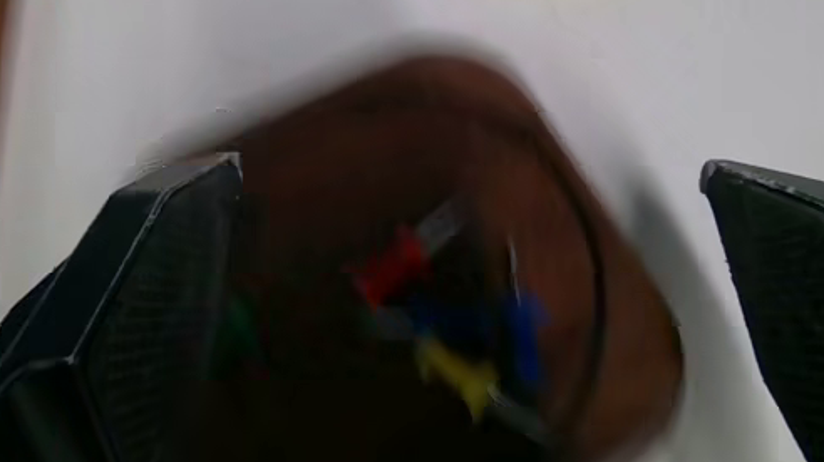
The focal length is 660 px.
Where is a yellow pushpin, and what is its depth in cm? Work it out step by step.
Position in the image: (471, 380)
Endpoints: (418, 364), (490, 395)
Apparent size = sqrt((490 - 418)**2 + (395 - 364)**2) = 78 px
Real size ~ 1.3 cm
Depth = focal length * real size / apparent size = 660 * 1.3 / 78 = 11.0 cm
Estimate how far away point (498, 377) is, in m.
0.109
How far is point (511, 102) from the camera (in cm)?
13.7
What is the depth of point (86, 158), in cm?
16.2
